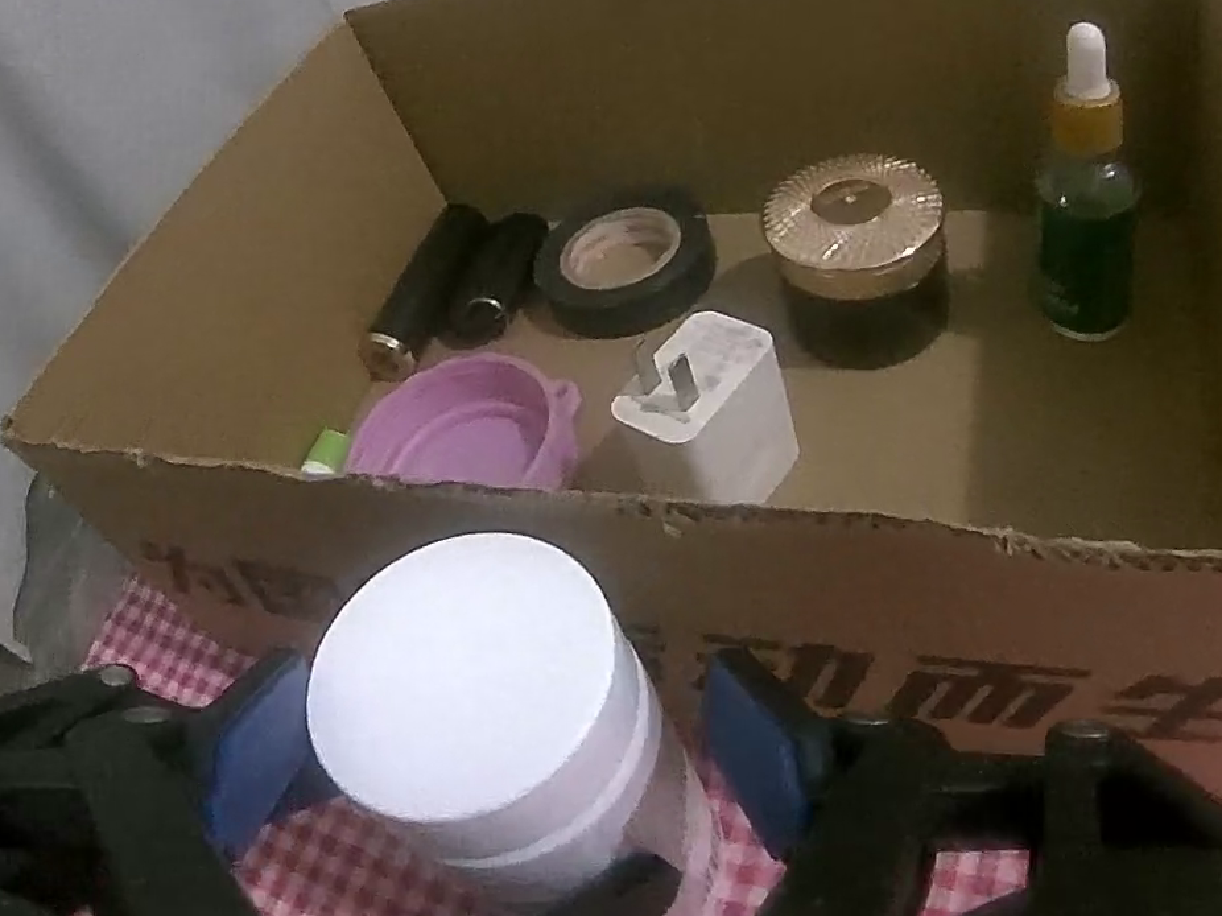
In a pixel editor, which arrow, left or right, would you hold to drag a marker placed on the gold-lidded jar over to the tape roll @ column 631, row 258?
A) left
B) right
A)
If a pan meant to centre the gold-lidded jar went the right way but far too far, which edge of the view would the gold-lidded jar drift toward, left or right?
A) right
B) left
B)
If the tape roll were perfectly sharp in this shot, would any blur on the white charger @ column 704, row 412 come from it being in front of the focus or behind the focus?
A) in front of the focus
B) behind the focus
A)
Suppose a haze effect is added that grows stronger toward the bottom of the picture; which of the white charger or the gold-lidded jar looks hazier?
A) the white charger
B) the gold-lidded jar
A)
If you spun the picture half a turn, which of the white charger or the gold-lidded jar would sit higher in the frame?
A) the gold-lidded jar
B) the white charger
B)
